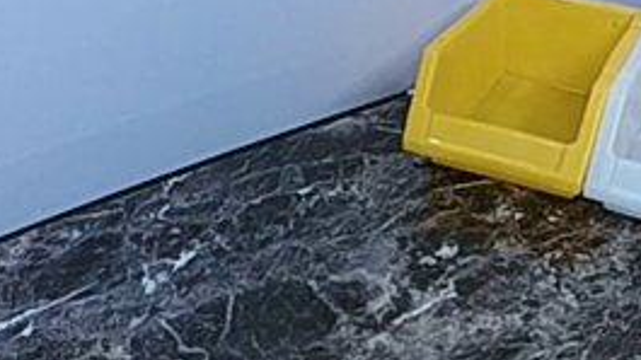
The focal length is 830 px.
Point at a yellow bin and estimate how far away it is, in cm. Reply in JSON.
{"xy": [516, 80], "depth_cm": 64.2}
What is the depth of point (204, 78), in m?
0.571
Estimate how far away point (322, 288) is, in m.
0.470
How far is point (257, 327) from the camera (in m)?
0.447
